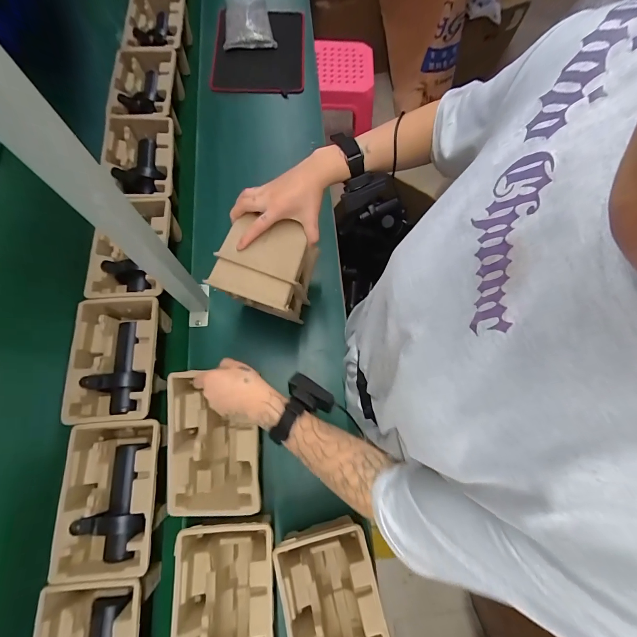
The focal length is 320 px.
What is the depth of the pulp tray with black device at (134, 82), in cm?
75.4
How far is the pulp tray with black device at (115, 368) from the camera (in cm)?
61.7
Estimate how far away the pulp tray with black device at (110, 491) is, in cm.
55.4
